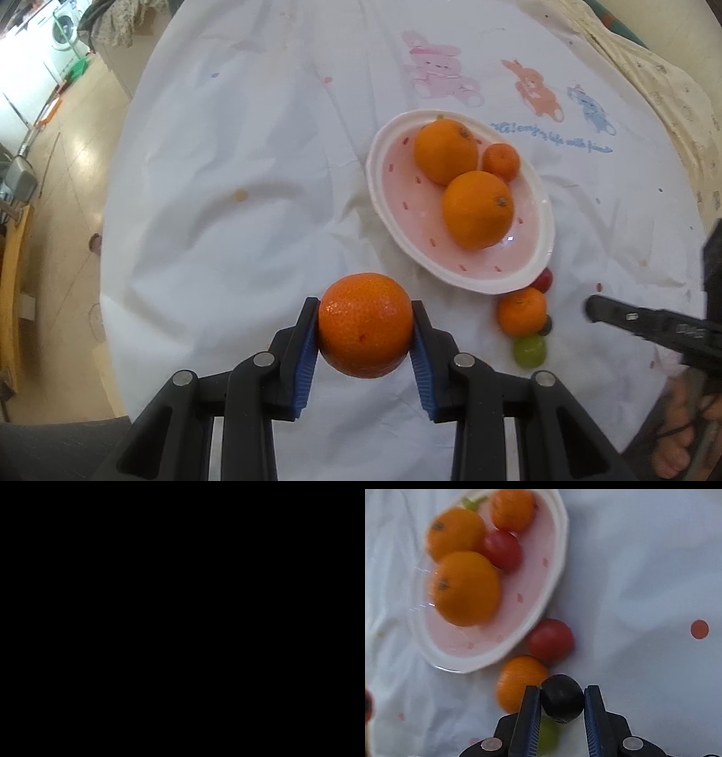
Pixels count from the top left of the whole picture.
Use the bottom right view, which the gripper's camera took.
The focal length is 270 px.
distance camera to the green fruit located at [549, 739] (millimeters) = 169
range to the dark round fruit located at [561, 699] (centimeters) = 11.9
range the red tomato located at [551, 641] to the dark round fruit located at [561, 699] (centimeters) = 6.2
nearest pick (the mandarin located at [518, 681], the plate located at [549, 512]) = mandarin
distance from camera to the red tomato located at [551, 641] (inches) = 6.9
